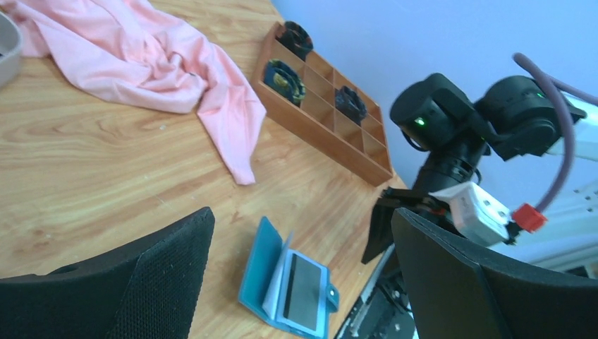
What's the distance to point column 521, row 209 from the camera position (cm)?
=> 26.8
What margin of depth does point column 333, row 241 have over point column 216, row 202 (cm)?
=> 10.7
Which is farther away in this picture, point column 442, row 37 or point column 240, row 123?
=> point column 442, row 37
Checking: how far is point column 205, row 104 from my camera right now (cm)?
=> 43.6
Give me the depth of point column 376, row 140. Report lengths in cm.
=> 68.8
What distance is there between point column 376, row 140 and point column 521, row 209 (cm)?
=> 43.4
